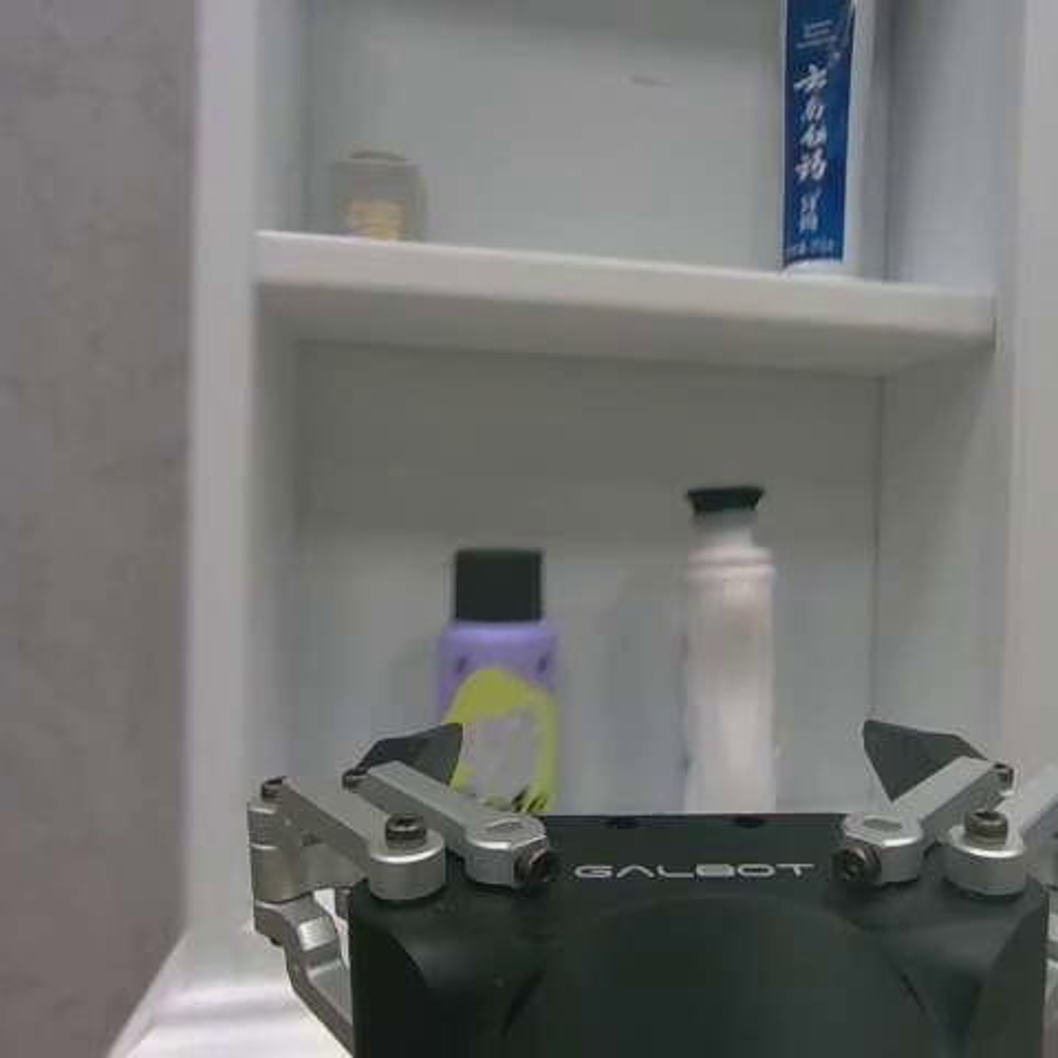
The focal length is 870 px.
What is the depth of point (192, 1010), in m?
0.26
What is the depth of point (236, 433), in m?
0.26
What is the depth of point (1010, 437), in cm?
30.2
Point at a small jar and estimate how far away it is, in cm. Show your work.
Location: (371, 195)
Endpoints: (331, 190), (423, 200)
Size in the image = √((423 − 331)² + (200 − 190)²) = 93 px
Real size ≈ 3.3 cm
Depth = focal length × real size ÷ size in the image = 870 × 3.3 ÷ 93 = 30.9 cm
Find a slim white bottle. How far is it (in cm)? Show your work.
Location: (730, 660)
Endpoints: (686, 649), (774, 649)
Size in the image = 774 − 686 = 88 px
Real size ≈ 3.3 cm
Depth = focal length × real size ÷ size in the image = 870 × 3.3 ÷ 88 = 32.6 cm
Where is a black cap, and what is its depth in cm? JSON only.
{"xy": [499, 585], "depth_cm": 31.0}
